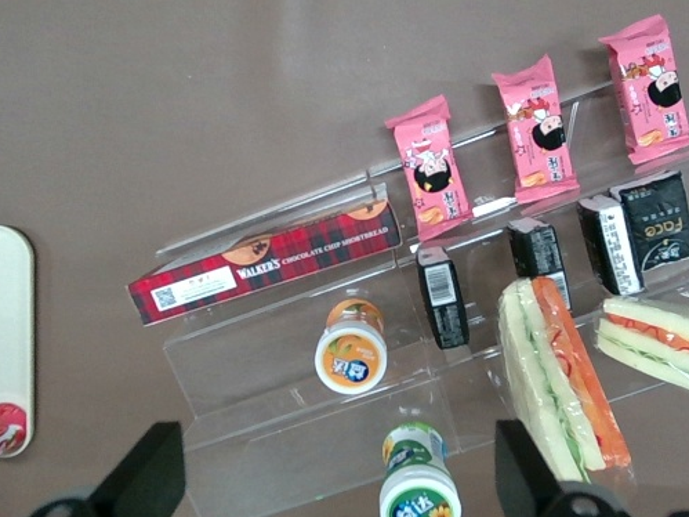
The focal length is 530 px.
From this vantage point, how far off is the sandwich at (559, 401)? Report lengths in centimeters. Round it. Its depth is about 35 cm.
Tell me if the sandwich at (559, 401) would slide into a 20 cm opening without touching the sides. yes
Quick question, how long is the sandwich at (559, 401)? Report lengths in centimeters. Round it. 14 cm or so.
